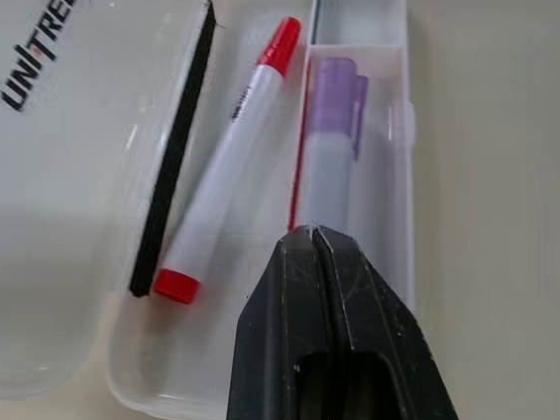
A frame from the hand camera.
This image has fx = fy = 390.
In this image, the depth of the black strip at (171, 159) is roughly 0.144 m.
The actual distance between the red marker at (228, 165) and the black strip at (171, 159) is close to 0.022 m.
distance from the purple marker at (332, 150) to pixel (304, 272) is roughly 0.061 m
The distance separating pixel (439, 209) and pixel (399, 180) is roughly 0.017 m.
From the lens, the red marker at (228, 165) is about 0.140 m away.
